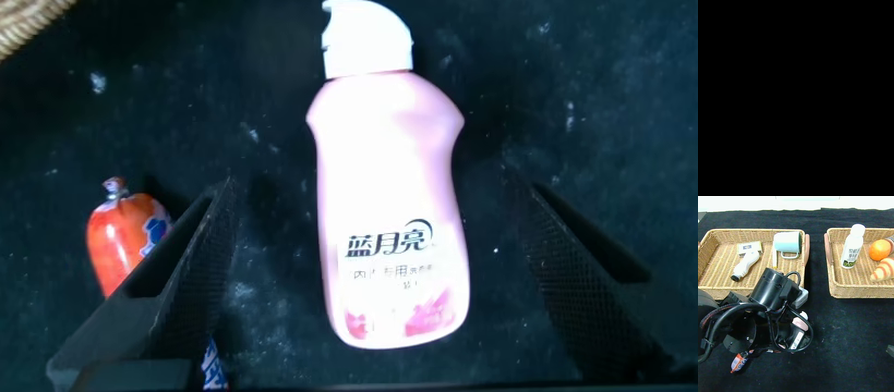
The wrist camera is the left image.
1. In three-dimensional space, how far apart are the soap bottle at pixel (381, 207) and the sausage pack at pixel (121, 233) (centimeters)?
8.5
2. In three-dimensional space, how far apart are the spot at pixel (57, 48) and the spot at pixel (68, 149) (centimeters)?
3.5
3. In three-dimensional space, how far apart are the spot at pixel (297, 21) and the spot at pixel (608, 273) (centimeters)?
11.8
